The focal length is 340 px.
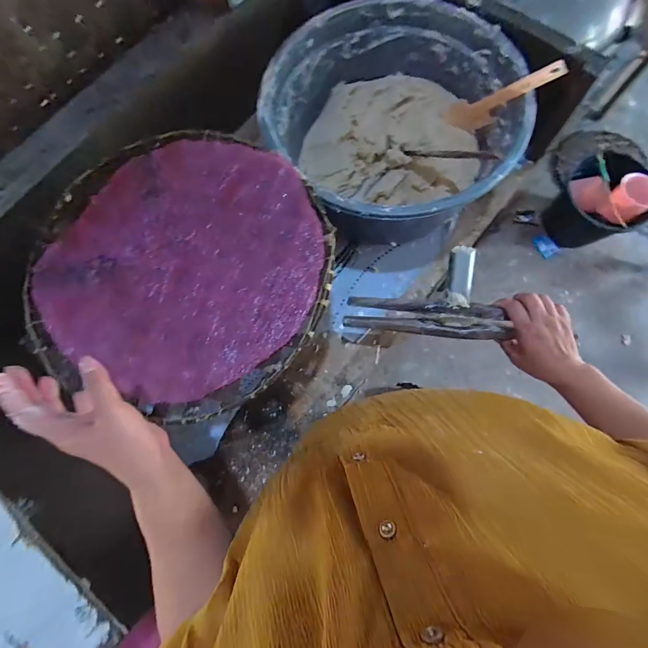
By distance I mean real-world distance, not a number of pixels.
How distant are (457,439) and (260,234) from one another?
0.334 meters

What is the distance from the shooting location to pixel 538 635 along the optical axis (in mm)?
155

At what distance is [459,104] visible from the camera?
593mm

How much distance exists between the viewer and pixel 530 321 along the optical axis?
439 mm

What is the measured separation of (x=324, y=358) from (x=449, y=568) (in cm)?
43.3

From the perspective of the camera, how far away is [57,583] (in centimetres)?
34.3

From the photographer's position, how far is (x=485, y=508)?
214mm

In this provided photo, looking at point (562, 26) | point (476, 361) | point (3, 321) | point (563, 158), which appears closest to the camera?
point (3, 321)

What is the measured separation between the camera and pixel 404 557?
21.0 cm

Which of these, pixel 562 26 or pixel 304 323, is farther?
pixel 562 26

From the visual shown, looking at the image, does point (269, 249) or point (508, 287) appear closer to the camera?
point (269, 249)

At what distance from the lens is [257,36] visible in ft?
2.242

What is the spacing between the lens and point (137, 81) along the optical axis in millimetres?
641

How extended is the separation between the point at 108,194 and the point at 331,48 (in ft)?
1.543

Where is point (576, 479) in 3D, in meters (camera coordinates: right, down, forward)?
(0.167, 0.102, 0.217)

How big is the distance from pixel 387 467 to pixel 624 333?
167.2cm

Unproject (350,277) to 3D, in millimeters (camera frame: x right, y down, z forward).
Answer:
(51, -89, 647)

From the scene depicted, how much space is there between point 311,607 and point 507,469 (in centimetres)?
15.6

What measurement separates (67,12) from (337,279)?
633 millimetres

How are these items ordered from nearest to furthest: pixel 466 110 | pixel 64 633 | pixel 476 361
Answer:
pixel 64 633, pixel 466 110, pixel 476 361

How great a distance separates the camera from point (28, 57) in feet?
1.932

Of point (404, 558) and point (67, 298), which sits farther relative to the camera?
point (67, 298)

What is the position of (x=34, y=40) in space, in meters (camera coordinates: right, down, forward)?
(-0.472, -0.464, 0.583)
